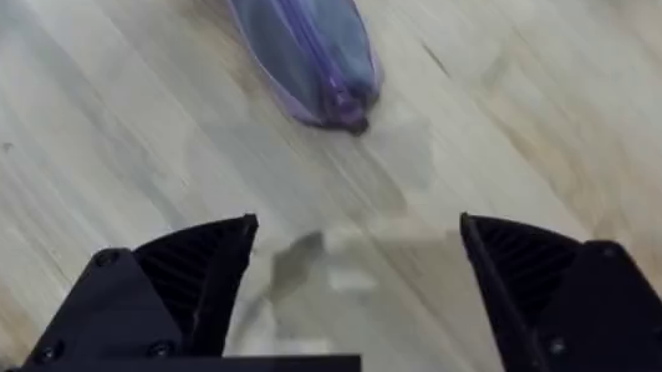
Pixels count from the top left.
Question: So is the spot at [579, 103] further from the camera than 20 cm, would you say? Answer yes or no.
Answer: Yes.

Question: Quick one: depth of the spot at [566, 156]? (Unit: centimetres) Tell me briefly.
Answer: Roughly 35.4 cm from the viewpoint.

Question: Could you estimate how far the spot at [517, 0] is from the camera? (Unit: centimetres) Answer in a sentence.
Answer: I'd estimate 36.7 cm.

